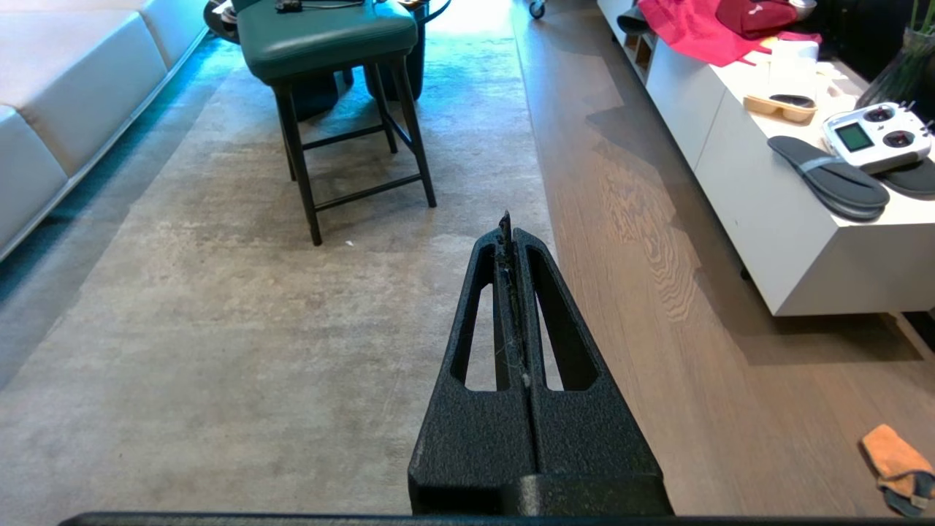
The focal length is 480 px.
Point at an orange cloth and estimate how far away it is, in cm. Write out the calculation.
Pixel: (897, 461)
Edges: (877, 478), (909, 444)
Size in pixels = √((909 − 877)² + (478 − 444)²) = 47 px
True size ≈ 10.2 cm
Depth = focal length × true size / size in pixels = 480 × 10.2 / 47 = 104.2 cm
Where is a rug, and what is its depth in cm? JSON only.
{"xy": [222, 349], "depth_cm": 126.3}
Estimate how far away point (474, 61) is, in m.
2.366
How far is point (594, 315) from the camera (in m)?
1.297
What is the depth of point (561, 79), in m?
2.213
